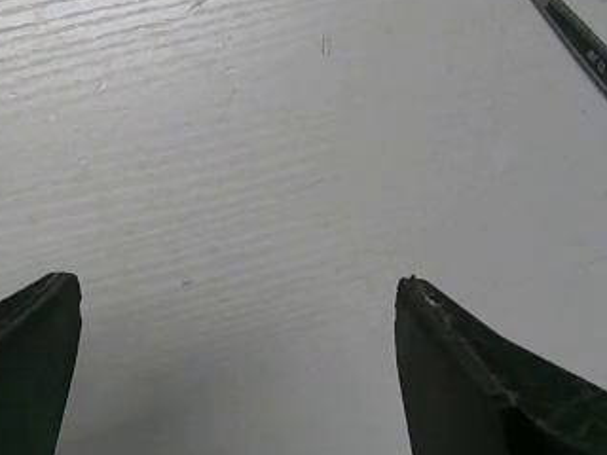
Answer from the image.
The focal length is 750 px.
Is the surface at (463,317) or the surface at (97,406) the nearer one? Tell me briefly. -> The surface at (463,317) is nearer the lens.
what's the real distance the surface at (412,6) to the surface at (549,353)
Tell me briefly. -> The distance is about 15.3 centimeters.
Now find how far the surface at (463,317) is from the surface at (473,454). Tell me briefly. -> I get 3.0 centimeters.
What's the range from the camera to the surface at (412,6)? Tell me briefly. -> Looks like 28.3 centimeters.
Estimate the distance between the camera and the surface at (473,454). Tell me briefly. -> Looks like 9.4 centimeters.
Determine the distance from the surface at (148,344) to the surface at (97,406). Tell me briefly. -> Roughly 2.8 centimeters.
